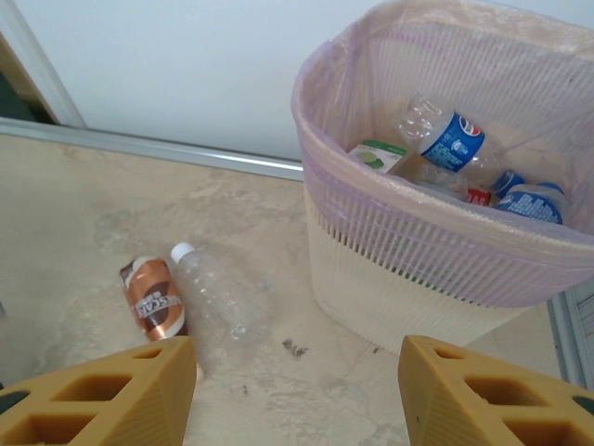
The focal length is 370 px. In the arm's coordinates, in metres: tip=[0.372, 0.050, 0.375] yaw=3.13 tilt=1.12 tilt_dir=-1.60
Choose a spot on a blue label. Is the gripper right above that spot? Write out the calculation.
Blue label: at (447, 137)
Spot straight below the gripper: below the image
Error right in the image ≈ 0.159 m
Error up in the image ≈ 0.269 m
Image right, in the arm's axes = (cos(yaw), sin(yaw)) = (cos(3.13), sin(3.13)) = (-1.000, 0.012)
Image up, in the arm's axes = (-sin(yaw), cos(yaw)) = (-0.012, -1.000)
Move = error right * image right + error up * image up = 0.159 * (-1.000, 0.012) + 0.269 * (-0.012, -1.000) = (-0.162, -0.267) m
New position = tip + move = (0.372, 0.050) + (-0.162, -0.267) = (0.210, -0.217) m
Distance to move = sqrt((-0.162)^2 + (-0.267)^2) = 0.312 m
Lined up (within 0.02 m)? 0.312 >= 0.02, so no
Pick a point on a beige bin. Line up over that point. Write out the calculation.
Beige bin: at (408, 242)
Spot straight below the gripper: below the image
Error right in the image ≈ 0.073 m
Error up in the image ≈ 0.102 m
Image right, in the arm's axes = (cos(yaw), sin(yaw)) = (cos(3.13), sin(3.13)) = (-1.000, 0.012)
Image up, in the arm's axes = (-sin(yaw), cos(yaw)) = (-0.012, -1.000)
Move = error right * image right + error up * image up = 0.073 * (-1.000, 0.012) + 0.102 * (-0.012, -1.000) = (-0.074, -0.101) m
New position = tip + move = (0.372, 0.050) + (-0.074, -0.101) = (0.298, -0.051) m
Distance to move = sqrt((-0.074)^2 + (-0.101)^2) = 0.125 m
Already lined up (within 0.02 m)? 0.125 >= 0.02, so no
